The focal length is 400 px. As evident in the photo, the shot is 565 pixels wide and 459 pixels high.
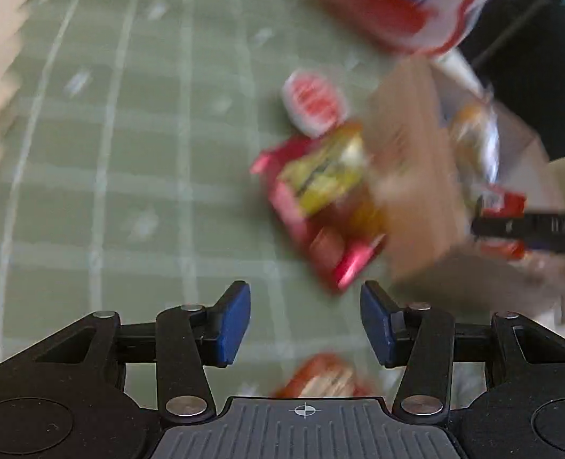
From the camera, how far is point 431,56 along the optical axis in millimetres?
408

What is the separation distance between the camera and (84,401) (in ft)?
0.202

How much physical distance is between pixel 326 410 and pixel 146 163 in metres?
0.197

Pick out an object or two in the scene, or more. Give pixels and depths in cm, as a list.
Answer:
- green checked cloth [100,140]: 21.6 cm
- red-and-yellow packet [324,199]: 24.9 cm

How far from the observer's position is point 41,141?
0.197 metres

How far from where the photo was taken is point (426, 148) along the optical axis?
27.0 centimetres

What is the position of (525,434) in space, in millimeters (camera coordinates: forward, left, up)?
(50, -38, -34)

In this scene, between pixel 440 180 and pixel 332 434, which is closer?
pixel 332 434

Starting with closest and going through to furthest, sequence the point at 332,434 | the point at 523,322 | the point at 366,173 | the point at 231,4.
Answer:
the point at 332,434 → the point at 523,322 → the point at 366,173 → the point at 231,4

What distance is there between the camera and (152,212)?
8.44 inches

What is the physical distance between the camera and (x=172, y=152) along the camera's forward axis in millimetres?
237

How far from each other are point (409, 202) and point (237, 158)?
0.401 ft

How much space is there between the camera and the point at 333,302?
9.56 inches

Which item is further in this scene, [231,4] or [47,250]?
[231,4]

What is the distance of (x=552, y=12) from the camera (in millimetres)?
1572

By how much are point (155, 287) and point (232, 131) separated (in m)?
0.122

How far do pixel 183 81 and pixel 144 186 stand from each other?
93 mm

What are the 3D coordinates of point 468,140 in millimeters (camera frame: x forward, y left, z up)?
(298, -152, 71)
